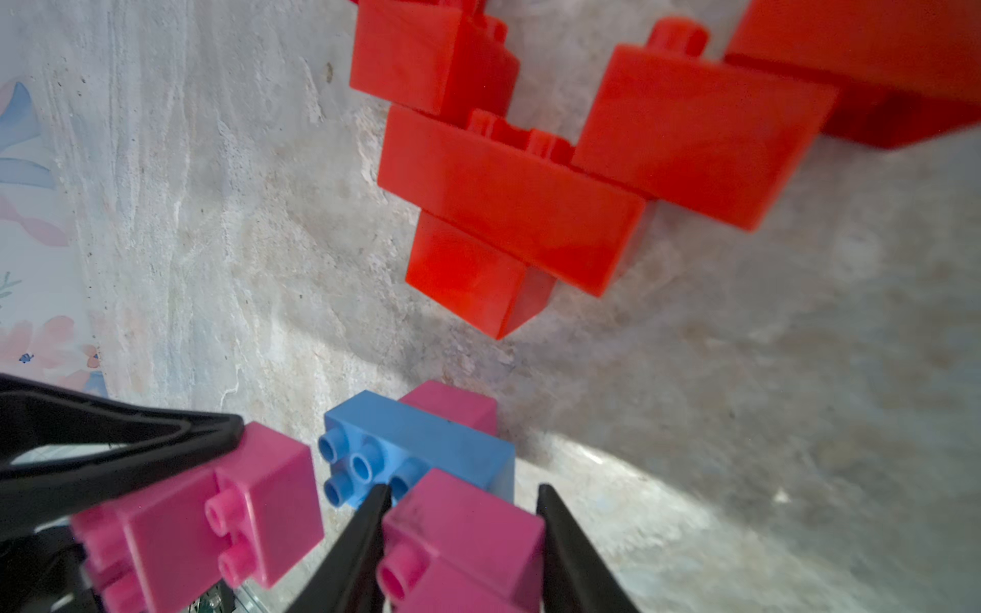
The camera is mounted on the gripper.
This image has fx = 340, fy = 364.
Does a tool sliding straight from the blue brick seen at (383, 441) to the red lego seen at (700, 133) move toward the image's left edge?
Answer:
no
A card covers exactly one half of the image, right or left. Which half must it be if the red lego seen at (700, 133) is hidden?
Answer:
right
